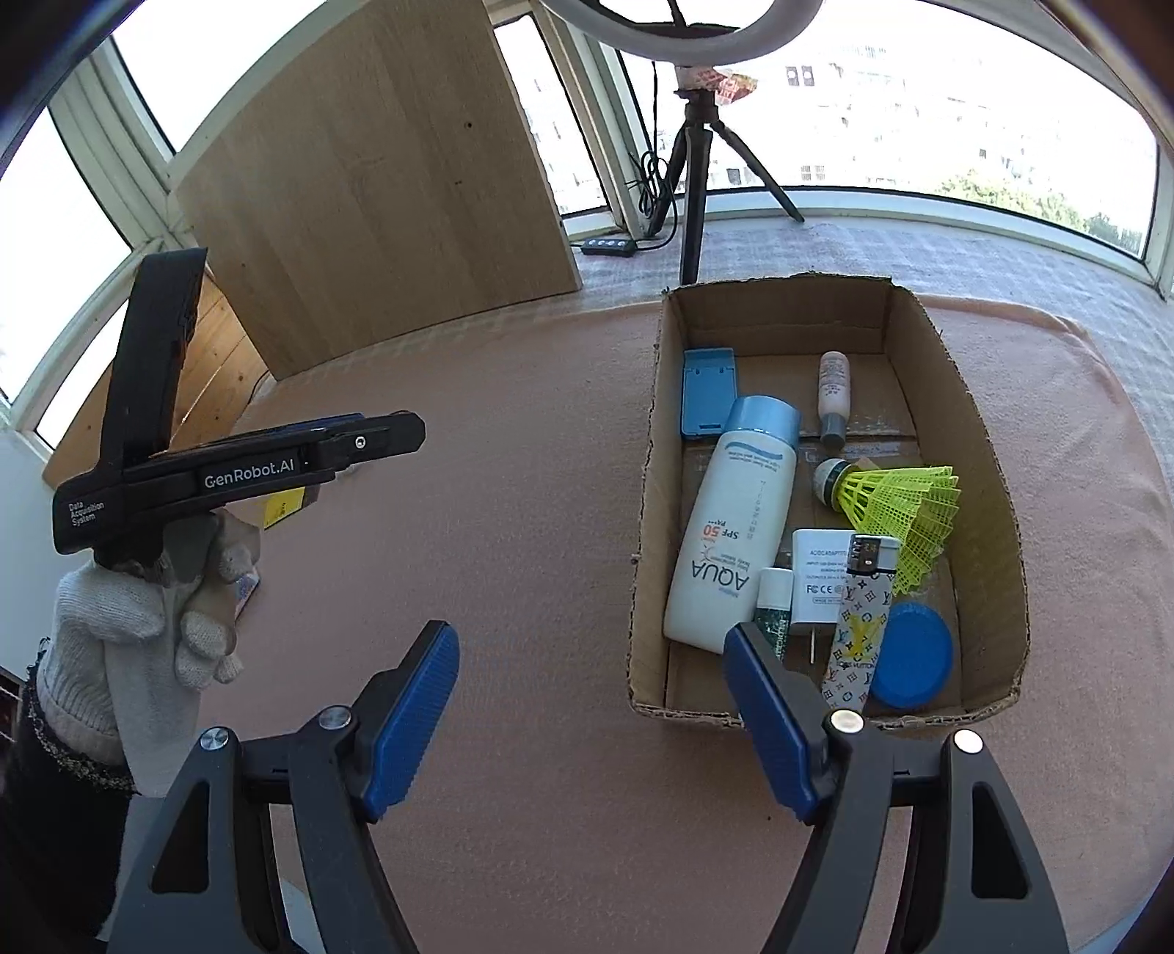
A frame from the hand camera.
Question: Does a tool sliding straight from the blue lid located at (x=914, y=652) to the white sunscreen bottle located at (x=734, y=529) move toward the image's left edge?
Answer: yes

Question: Does a leftward nudge carry the blue lid located at (x=914, y=652) toward the centre or away from the centre of the image?
Answer: toward the centre

Question: Which way should the patterned lighter located at (x=858, y=624) slide to get closer to the centre of the photo, right or left?
Answer: left

